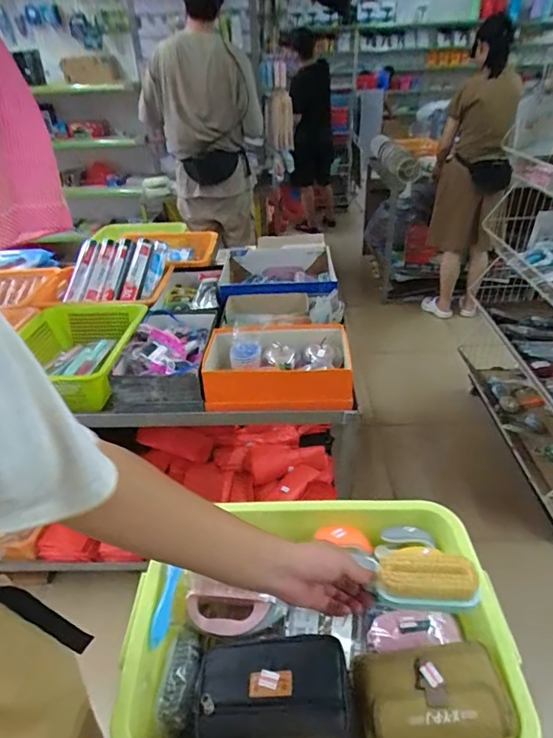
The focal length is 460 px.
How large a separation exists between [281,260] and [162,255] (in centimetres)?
39.5

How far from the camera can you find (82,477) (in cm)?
38.7

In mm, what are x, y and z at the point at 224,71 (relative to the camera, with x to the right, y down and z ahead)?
(-281, -1602, 2459)

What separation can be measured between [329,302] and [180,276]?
0.58 m

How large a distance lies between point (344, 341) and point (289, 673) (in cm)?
71.2

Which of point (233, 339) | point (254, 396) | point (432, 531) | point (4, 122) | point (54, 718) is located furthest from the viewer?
point (4, 122)

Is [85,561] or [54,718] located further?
[85,561]

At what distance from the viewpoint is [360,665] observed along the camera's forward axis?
0.56m

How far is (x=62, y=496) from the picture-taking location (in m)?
0.38

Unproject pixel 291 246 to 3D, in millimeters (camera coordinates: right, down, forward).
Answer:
(52, -435, 1621)

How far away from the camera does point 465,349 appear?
6.875 feet

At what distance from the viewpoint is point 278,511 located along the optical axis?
80.1cm

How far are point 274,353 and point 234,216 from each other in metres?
1.88

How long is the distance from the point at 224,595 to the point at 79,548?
74.5 cm

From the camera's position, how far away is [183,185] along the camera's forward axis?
8.395 ft

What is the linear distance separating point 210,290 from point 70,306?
0.41m

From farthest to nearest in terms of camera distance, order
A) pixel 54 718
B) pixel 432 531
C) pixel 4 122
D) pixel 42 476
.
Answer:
pixel 4 122 > pixel 432 531 > pixel 54 718 > pixel 42 476

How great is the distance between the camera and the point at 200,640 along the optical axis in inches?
27.83

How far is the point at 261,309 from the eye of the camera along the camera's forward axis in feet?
4.31

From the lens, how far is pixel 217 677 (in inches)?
21.99

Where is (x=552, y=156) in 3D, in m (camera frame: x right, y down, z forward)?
(0.852, -0.657, 1.412)

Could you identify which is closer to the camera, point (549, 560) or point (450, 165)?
point (549, 560)

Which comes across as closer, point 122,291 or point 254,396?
point 254,396
